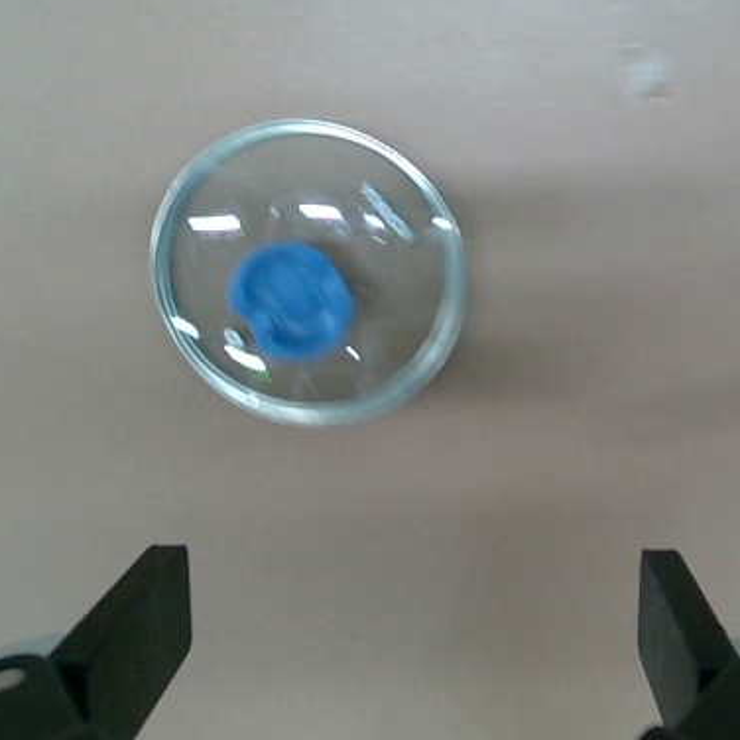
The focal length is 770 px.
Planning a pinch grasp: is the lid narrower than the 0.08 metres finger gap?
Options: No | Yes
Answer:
No
